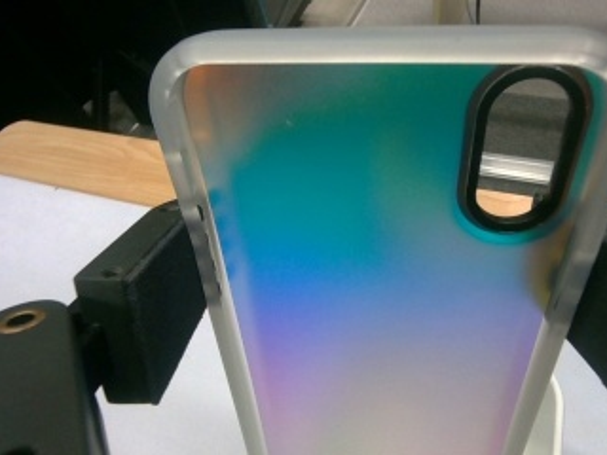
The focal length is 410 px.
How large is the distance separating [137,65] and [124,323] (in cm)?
153.3

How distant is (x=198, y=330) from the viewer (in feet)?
1.06

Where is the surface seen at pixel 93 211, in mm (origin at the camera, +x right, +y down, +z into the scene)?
(-208, -16, 430)

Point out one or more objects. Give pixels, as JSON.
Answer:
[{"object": "phone case", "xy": [384, 256]}]

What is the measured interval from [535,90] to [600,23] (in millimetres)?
377

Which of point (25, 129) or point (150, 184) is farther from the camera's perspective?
point (25, 129)

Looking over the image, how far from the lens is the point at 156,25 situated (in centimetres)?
127.2

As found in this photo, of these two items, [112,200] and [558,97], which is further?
[558,97]

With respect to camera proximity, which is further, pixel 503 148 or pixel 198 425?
pixel 503 148

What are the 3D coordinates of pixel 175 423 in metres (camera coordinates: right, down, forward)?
(-0.086, 0.133, 0.286)

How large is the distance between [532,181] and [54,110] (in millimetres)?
1497

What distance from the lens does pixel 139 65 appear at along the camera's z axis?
140.9 centimetres

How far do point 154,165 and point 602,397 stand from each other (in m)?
0.47

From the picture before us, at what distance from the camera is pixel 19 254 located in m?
0.41

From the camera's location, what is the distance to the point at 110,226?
1.349 ft

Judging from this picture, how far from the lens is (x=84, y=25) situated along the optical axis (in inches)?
52.16

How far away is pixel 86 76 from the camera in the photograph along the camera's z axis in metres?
1.47

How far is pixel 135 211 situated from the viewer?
1.363 feet
